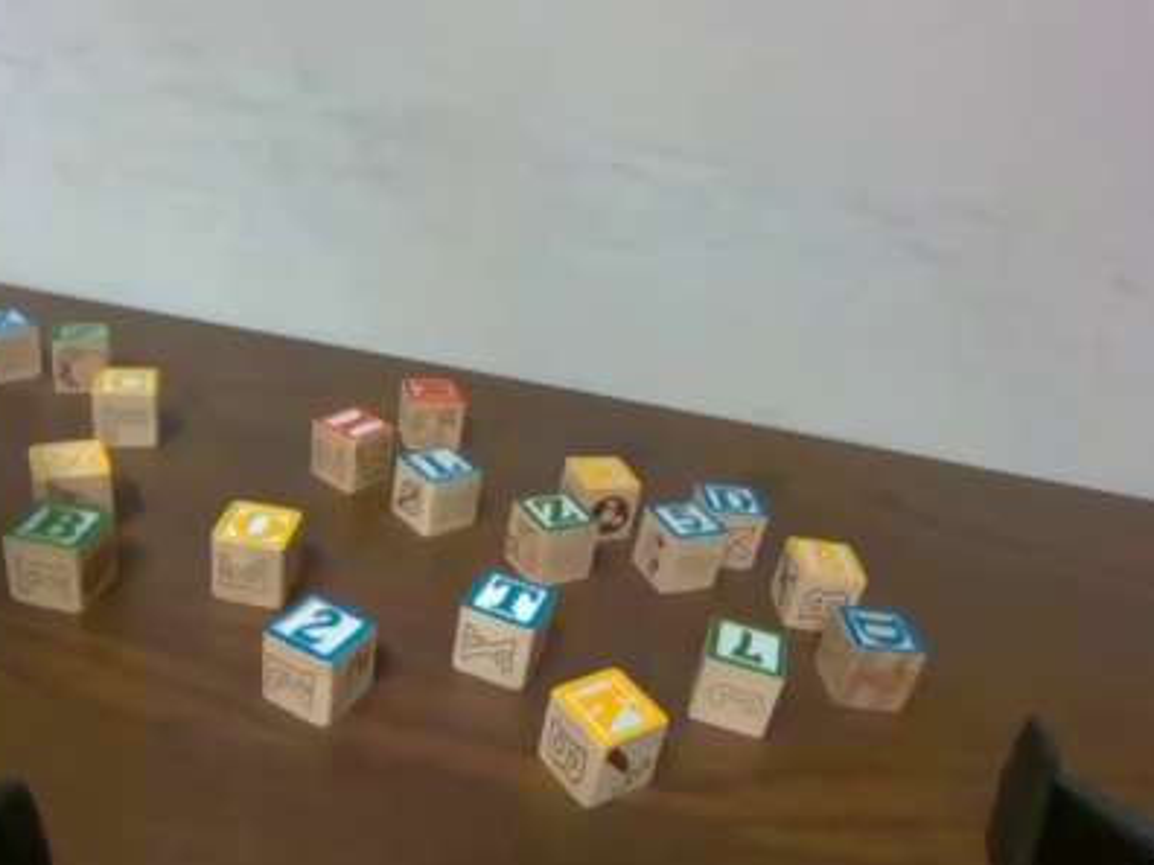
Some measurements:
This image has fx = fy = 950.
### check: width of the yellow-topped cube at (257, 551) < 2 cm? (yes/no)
no

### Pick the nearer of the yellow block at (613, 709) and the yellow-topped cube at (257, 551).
the yellow block

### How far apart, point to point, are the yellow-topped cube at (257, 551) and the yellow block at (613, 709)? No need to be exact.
approximately 15 cm

